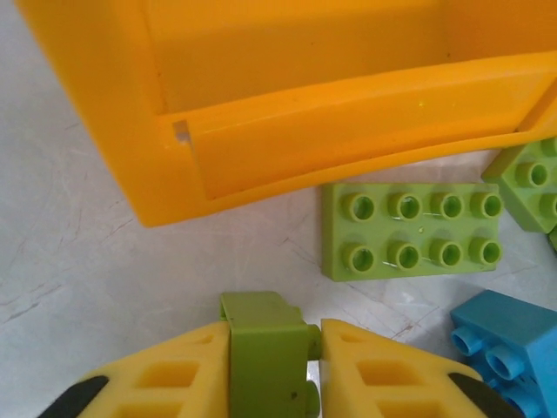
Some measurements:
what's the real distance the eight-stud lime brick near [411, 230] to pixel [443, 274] Roughly 2.9 centimetres.
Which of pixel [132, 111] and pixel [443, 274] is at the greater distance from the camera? Pixel [443, 274].
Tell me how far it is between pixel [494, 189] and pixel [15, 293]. Roughly 15.8 centimetres.
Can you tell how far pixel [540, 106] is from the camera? Roughly 8.7 centimetres.
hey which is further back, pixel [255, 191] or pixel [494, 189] Pixel [494, 189].
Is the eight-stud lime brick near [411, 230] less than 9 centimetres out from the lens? No.
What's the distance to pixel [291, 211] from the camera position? Roughly 11.4 centimetres.
